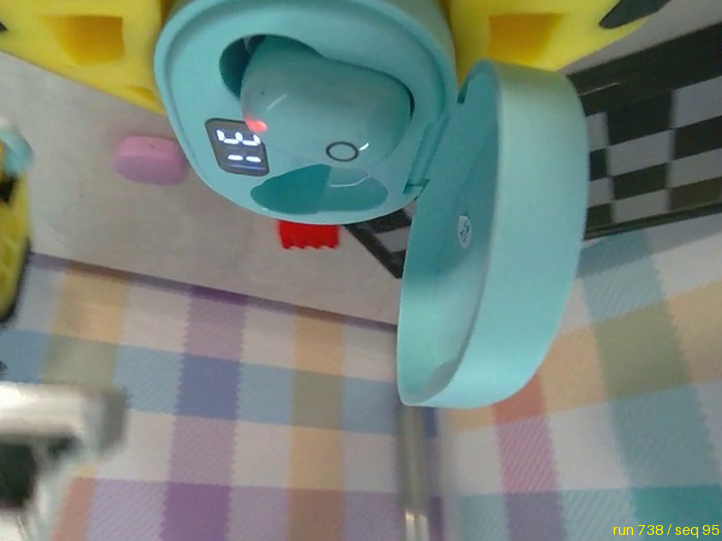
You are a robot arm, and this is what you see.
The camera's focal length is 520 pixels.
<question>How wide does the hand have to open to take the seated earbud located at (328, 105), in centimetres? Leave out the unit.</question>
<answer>1.3</answer>
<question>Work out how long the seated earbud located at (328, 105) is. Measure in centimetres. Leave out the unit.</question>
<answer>2.1</answer>
